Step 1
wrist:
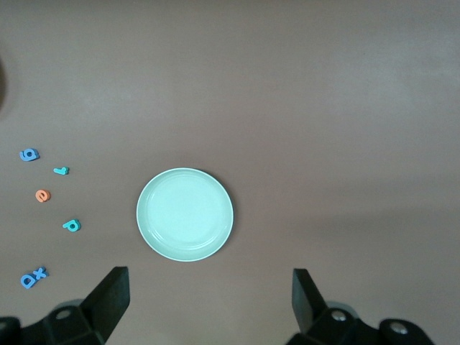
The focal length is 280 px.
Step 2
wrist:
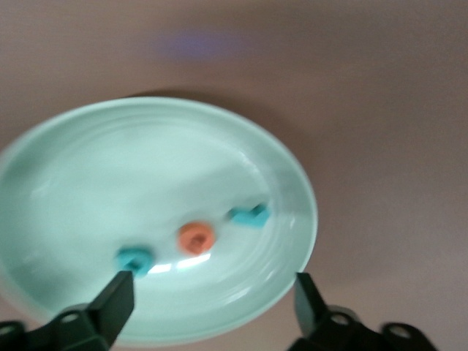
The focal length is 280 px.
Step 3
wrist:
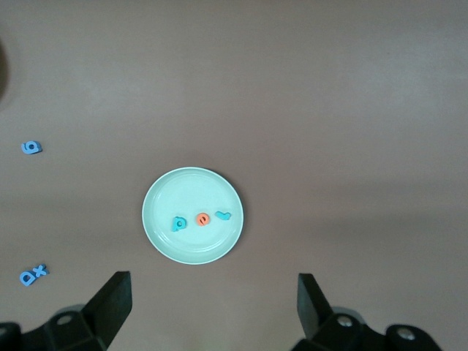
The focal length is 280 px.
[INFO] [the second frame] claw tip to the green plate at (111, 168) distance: 0.09 metres
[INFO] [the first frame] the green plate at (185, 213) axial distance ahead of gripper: 0.42 metres
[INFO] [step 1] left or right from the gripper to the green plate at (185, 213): Left
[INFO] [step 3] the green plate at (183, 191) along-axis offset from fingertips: 0.40 metres
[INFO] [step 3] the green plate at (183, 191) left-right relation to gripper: Left
